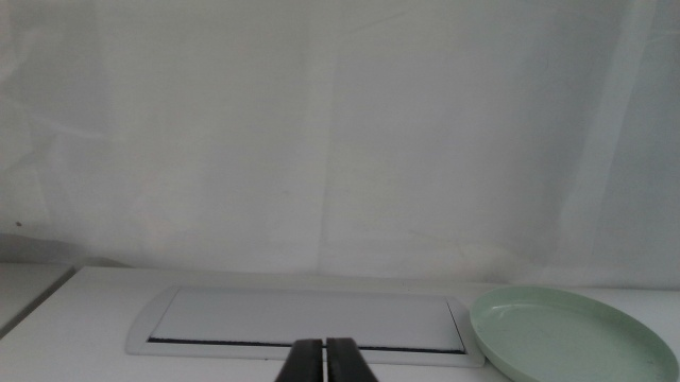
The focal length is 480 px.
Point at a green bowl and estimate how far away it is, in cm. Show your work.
Position in the image: (567, 333)
Opposite edges: (475, 334), (656, 334)
Apparent span = 656 - 475 = 181 px
True span: about 16.7 cm
Depth = focal length * true span / apparent span = 480 * 16.7 / 181 = 44.3 cm
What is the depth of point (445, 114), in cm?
50.8
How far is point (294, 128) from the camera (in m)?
0.51
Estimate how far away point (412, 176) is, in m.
0.54
